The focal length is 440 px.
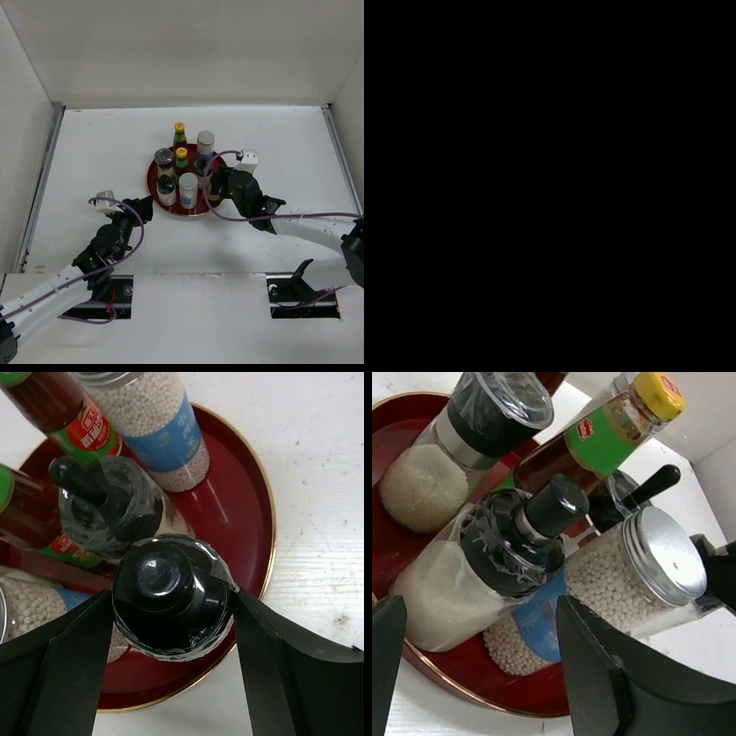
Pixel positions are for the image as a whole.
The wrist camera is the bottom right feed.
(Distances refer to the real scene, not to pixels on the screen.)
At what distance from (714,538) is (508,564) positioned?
66.6 centimetres

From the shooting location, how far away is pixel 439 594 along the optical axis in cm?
24.4

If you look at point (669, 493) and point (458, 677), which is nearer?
point (458, 677)

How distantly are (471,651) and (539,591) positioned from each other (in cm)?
7.4

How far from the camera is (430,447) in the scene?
280 mm

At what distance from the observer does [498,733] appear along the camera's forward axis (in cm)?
29.6

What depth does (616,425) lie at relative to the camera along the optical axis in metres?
0.260

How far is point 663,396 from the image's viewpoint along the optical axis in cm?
24.6

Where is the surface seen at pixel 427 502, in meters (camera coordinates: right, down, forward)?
(-0.089, -0.036, 0.298)

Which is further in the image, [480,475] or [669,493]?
[669,493]

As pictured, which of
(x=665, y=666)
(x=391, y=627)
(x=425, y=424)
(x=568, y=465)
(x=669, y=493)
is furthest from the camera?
(x=669, y=493)

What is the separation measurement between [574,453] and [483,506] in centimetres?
7.9

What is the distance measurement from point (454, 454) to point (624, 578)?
0.425 feet

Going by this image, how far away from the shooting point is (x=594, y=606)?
0.846 ft

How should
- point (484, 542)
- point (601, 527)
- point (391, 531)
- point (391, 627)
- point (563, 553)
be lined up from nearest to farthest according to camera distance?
point (391, 627)
point (484, 542)
point (563, 553)
point (391, 531)
point (601, 527)

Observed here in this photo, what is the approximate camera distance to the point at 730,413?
2.879 ft

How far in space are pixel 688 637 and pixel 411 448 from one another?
409 millimetres

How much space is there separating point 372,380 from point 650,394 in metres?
0.258

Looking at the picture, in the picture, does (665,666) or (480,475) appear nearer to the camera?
(665,666)

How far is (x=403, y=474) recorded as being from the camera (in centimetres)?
29.3

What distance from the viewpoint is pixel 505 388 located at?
0.244 meters

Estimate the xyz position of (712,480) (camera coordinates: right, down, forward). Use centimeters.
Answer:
(33.1, -15.5, 97.5)

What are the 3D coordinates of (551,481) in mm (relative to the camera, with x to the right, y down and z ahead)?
(-2, -35, 212)
